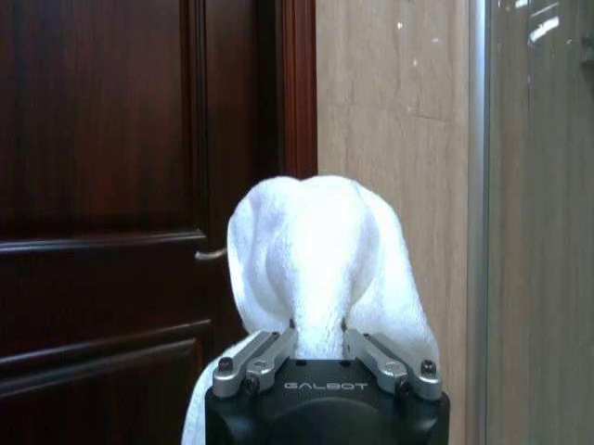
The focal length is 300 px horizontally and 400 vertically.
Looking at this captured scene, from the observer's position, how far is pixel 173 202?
0.585 metres

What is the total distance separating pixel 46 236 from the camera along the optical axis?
0.505 m

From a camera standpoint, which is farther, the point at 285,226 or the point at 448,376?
the point at 448,376

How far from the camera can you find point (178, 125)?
1.909ft

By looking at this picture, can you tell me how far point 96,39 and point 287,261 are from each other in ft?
1.723

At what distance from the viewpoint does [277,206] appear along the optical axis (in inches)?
9.70

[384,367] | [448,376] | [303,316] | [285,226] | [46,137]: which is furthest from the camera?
[448,376]

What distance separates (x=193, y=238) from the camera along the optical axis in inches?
23.79

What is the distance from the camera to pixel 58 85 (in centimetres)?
50.1

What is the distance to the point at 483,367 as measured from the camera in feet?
2.645

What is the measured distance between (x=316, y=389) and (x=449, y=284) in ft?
2.456

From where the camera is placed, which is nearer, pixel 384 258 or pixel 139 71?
pixel 384 258

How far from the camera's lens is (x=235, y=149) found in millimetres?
627

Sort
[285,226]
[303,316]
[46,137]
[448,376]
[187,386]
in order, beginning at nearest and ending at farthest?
[303,316] → [285,226] → [46,137] → [187,386] → [448,376]

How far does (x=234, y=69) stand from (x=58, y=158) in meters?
0.331

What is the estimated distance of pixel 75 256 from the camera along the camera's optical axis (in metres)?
0.523

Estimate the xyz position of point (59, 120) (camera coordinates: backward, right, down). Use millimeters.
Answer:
(-504, -400, -133)

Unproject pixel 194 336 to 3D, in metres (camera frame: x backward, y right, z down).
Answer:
(-0.614, -0.213, 0.168)

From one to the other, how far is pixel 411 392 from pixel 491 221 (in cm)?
80.0

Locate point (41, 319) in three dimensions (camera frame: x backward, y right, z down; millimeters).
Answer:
(-506, -432, 118)

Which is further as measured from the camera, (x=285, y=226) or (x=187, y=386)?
(x=187, y=386)

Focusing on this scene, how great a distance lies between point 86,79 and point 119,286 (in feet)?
0.907

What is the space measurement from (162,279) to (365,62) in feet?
1.738
